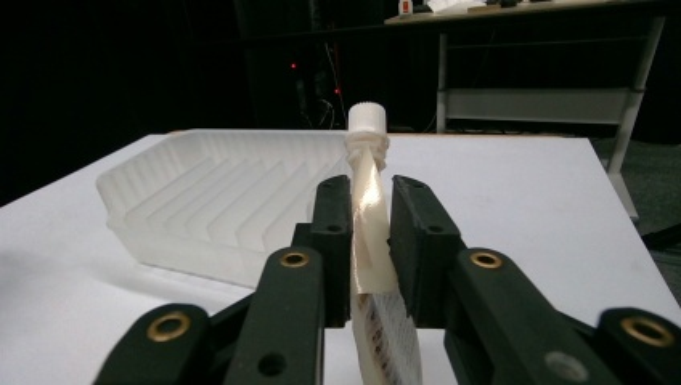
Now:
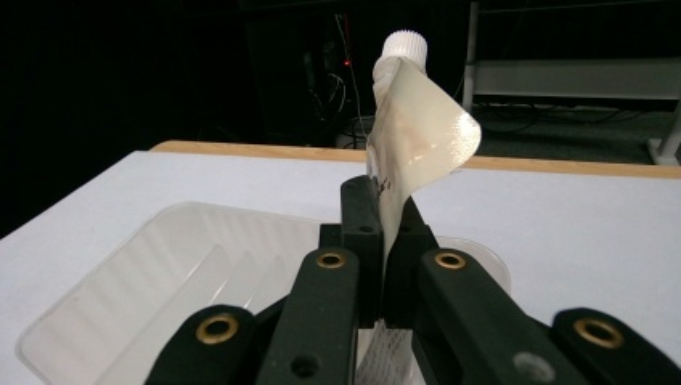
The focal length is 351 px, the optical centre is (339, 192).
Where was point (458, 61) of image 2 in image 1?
[431, 92]
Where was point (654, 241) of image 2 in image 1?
[492, 166]
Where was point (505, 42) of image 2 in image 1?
[472, 73]
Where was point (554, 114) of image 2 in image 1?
hidden
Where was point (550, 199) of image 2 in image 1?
[438, 150]
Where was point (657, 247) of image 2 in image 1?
[492, 169]
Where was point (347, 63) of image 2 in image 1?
[337, 91]
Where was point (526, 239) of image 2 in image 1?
[414, 169]
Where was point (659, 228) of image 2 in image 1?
[498, 161]
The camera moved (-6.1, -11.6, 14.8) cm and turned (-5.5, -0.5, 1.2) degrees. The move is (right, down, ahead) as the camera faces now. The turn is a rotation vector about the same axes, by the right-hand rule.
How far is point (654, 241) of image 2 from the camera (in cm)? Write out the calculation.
Match in image 1: (492, 166)
Lens distortion: small
With the camera's turn undone = (492, 166) rotated by (5.5, 0.5, -1.2) degrees = (497, 128)
Parallax in x = 497 − 654 = -157 px
Pixels from centre = 497 − 339 = 158 px
Depth = (focal length × move right − pixels from centre × move ahead) / parallax = (351 × (-6.1) − 158 × 14.8) / (-157) = (-2141.1 − 2338.4) / (-157) = -4479.5 / (-157) = 28.5 cm
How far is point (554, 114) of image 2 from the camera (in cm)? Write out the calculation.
Match in image 1: hidden, so can't triangulate
Depth ≈ 186.0 cm
